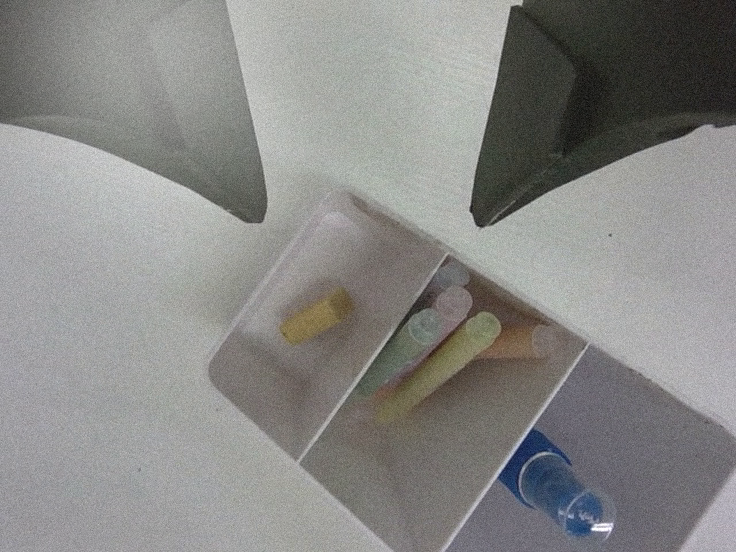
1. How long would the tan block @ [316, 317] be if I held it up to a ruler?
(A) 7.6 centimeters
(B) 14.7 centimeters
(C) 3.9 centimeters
(C) 3.9 centimeters
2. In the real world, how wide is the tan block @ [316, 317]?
1.4 centimeters
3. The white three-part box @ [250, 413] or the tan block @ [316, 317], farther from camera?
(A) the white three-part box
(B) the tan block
(B) the tan block
